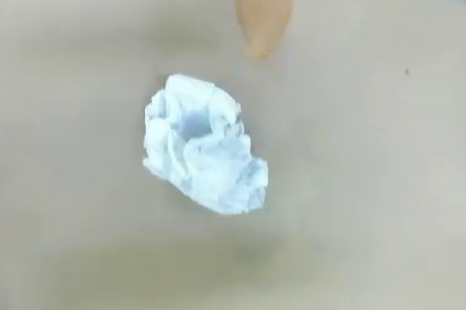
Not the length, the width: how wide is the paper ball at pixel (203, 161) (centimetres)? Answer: 6 centimetres
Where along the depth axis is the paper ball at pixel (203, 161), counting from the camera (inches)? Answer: 7 inches
